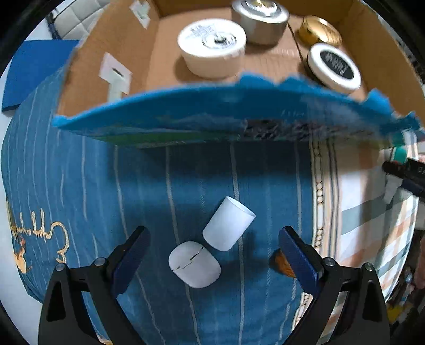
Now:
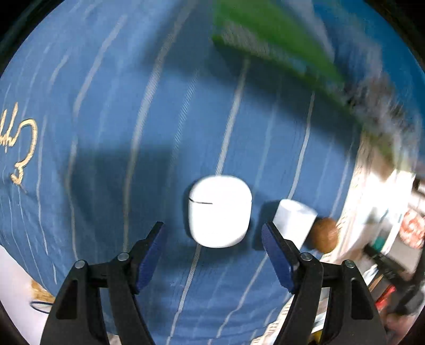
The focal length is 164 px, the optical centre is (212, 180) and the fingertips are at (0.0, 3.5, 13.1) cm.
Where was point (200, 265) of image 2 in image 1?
[196, 301]
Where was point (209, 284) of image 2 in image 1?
[209, 313]
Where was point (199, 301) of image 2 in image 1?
[208, 326]
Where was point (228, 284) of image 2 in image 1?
[222, 310]
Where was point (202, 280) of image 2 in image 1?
[202, 310]
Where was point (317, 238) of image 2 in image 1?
[281, 267]
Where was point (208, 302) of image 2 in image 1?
[215, 326]
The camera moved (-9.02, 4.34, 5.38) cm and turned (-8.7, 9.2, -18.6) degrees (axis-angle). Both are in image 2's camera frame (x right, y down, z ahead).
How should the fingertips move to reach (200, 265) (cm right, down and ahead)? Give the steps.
In image 1: (196, 301)
Lens distortion: too large to triangulate
Estimated depth ≈ 14.4 cm
Right of the camera ≈ -1.1 cm
Down from the camera ≈ 8.3 cm
From the fingertips = (right, down, depth) − fingertips = (-1.1, 8.3, 14.4) − (0.0, 3.5, 13.1) = (-1.1, 4.8, 1.3) cm
If I closed now, would that point be between the fingertips? no
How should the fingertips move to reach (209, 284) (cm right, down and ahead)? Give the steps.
In image 1: (209, 313)
Lens distortion: too large to triangulate
Estimated depth ≈ 15.1 cm
Right of the camera ≈ -0.3 cm
Down from the camera ≈ 11.2 cm
From the fingertips = (right, down, depth) − fingertips = (-0.3, 11.2, 15.1) − (0.0, 3.5, 13.1) = (-0.3, 7.7, 2.0) cm
If I closed now, would that point be between the fingertips? no
